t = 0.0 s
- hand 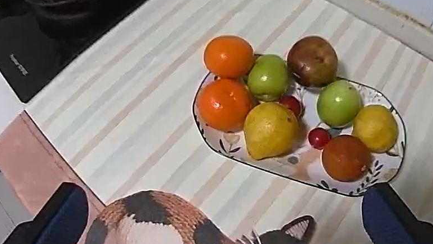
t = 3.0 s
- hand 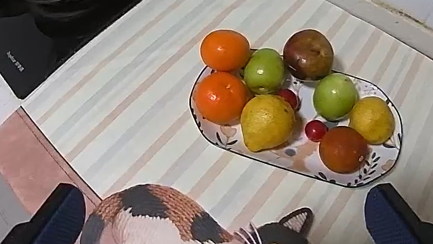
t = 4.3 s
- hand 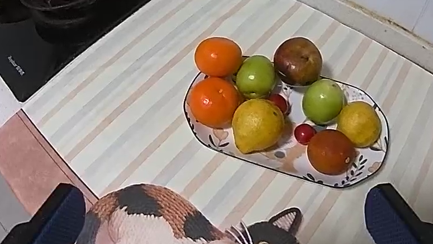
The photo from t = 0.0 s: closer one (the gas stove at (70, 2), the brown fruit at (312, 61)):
the brown fruit
